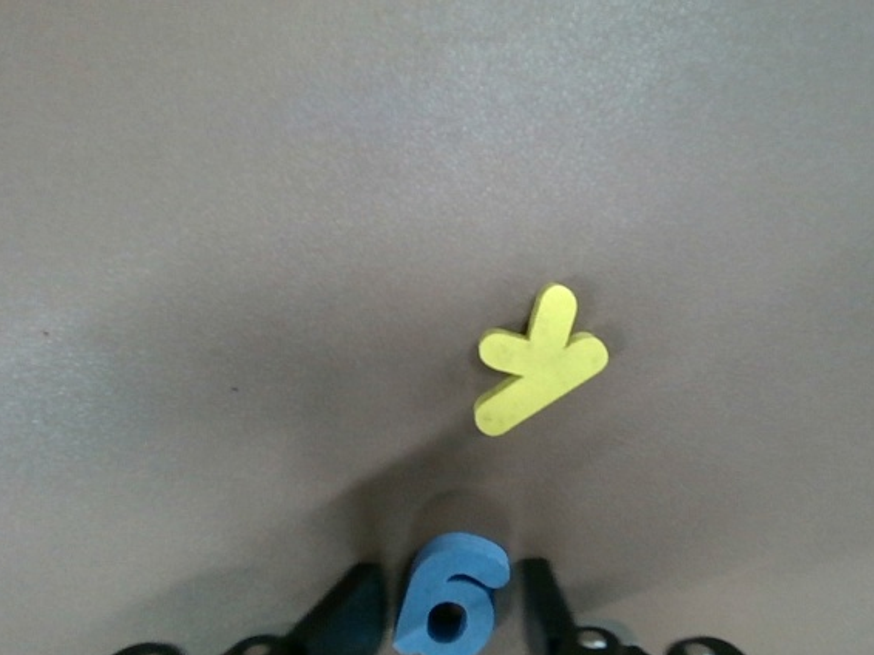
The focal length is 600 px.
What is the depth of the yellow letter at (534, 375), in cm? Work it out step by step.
True size ≈ 1.9 cm
Edges: (505, 330), (552, 402)
Apparent size = √((552 − 505)² + (402 − 330)²) = 86 px
Distance = focal length × true size ÷ apparent size = 600 × 1.9 ÷ 86 = 13.3 cm
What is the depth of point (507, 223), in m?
0.131
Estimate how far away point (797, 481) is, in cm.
14.8
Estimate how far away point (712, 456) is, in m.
0.146
